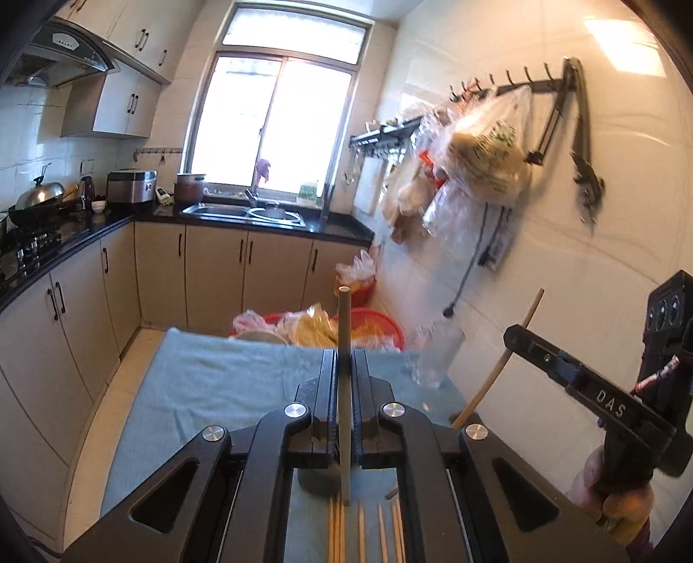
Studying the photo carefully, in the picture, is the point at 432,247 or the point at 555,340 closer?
the point at 555,340

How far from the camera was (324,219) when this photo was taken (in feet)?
5.881

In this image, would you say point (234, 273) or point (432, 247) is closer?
point (432, 247)

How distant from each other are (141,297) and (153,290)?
12.0cm

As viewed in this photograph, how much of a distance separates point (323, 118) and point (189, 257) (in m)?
1.371

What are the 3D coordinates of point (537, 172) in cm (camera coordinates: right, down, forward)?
(49.4, -29.8, 50.1)

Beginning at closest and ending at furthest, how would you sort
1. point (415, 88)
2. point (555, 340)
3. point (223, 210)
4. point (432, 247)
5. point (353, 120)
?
1. point (555, 340)
2. point (432, 247)
3. point (415, 88)
4. point (223, 210)
5. point (353, 120)

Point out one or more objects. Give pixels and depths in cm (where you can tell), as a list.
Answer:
- window (269, 126)
- cloth (225, 381): 45.6 cm
- sink (243, 212)
- basin (381, 323): 106.1 cm

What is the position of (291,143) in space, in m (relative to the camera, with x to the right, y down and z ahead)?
(-0.389, -1.069, 1.737)

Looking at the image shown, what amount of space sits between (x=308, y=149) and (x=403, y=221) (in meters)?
1.144

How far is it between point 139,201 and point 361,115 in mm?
1607

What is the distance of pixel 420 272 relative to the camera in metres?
1.025

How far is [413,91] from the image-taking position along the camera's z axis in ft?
3.775

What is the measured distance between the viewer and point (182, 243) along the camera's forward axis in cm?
126.7

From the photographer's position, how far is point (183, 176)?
1384mm

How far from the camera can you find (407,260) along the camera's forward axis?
1.120m

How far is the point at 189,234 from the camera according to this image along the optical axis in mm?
1261

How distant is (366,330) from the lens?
1.051 m
